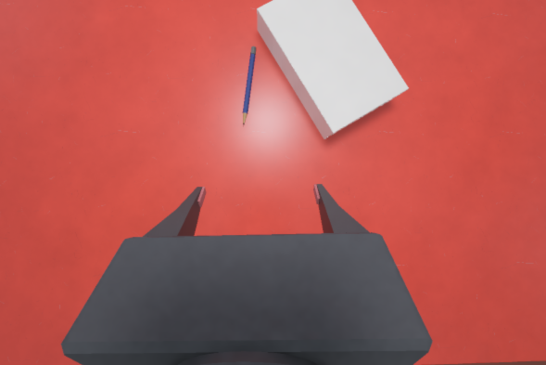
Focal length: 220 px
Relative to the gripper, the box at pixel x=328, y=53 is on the right.
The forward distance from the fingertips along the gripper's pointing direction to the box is 23.9 cm.
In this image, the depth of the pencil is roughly 35.8 cm.
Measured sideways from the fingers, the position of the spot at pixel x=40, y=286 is 32.8 cm left.
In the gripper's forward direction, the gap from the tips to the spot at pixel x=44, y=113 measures 21.1 cm.
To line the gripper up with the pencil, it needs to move 2.5 cm left.
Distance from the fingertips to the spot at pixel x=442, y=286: 37.8 cm.
